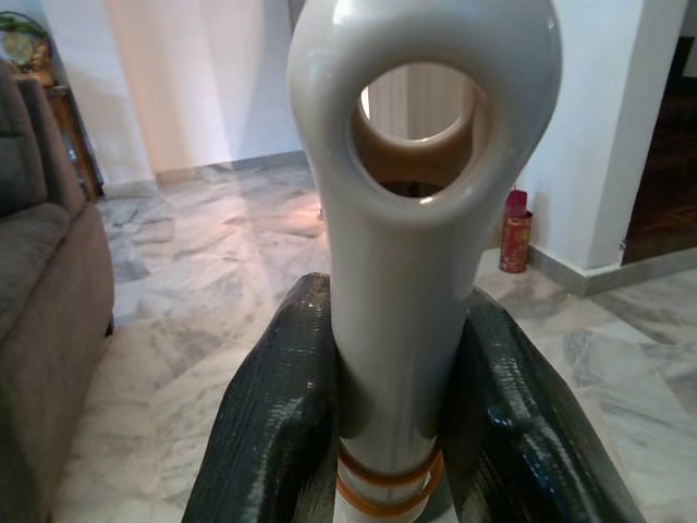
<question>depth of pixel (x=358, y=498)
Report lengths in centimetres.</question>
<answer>Somewhere near 8.8cm.</answer>
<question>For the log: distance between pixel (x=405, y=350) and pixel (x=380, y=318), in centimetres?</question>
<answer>Just about 0.7cm.</answer>
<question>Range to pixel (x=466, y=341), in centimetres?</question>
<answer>7.2cm from the camera.</answer>
